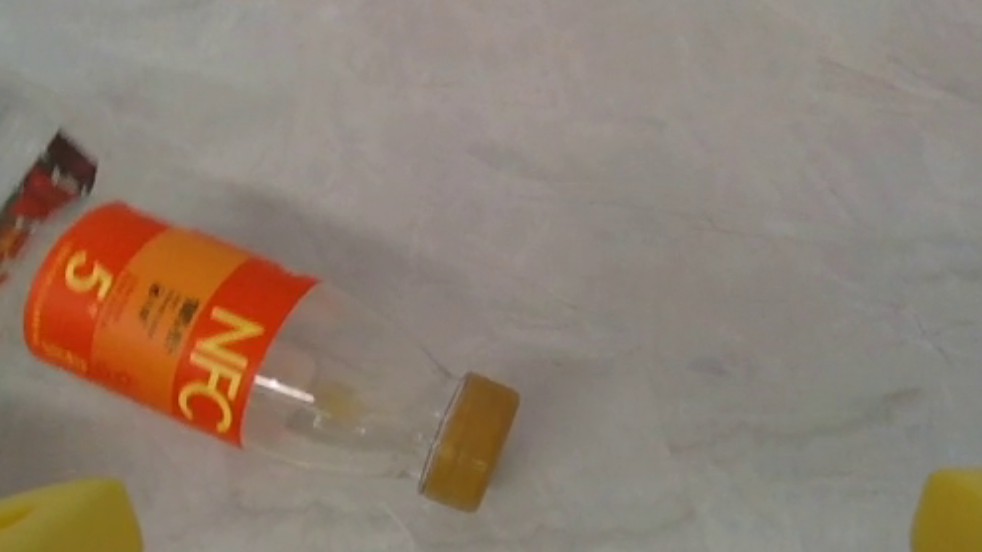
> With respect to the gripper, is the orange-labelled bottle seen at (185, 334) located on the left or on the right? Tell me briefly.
The orange-labelled bottle seen at (185, 334)? left.
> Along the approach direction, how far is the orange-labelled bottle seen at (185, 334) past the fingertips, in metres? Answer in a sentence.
The orange-labelled bottle seen at (185, 334) is 0.119 meters ahead.
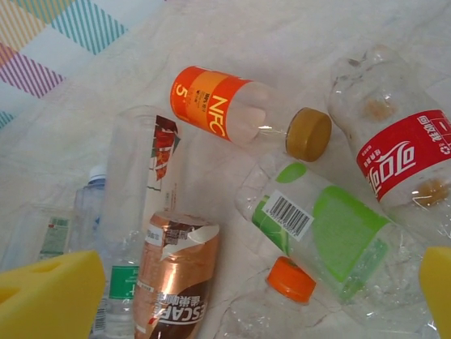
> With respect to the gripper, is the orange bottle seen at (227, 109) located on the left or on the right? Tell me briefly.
The orange bottle seen at (227, 109)? left.
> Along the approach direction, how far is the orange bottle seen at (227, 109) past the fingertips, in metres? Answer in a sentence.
The orange bottle seen at (227, 109) is 0.180 meters ahead.
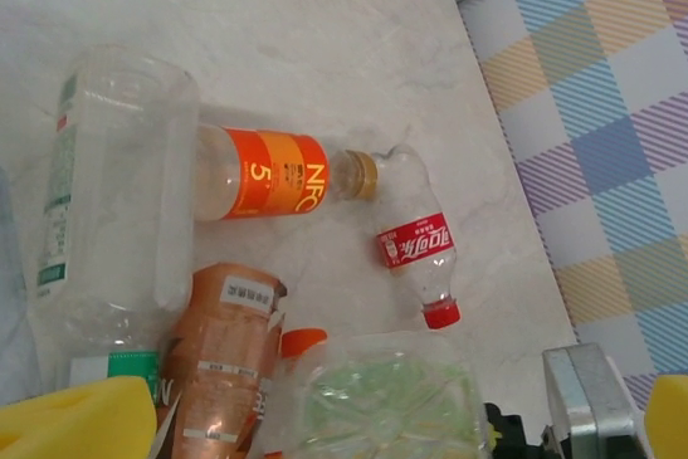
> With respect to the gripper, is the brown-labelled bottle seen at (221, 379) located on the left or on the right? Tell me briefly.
The brown-labelled bottle seen at (221, 379)? left.
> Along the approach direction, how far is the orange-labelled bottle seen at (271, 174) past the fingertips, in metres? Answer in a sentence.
The orange-labelled bottle seen at (271, 174) is 0.217 meters ahead.
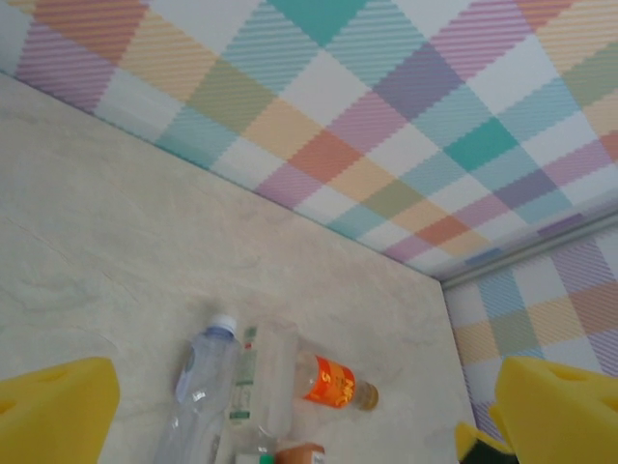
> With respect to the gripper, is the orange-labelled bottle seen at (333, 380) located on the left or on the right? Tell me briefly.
The orange-labelled bottle seen at (333, 380)? right.
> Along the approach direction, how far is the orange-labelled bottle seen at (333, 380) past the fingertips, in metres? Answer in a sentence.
The orange-labelled bottle seen at (333, 380) is 0.289 meters ahead.
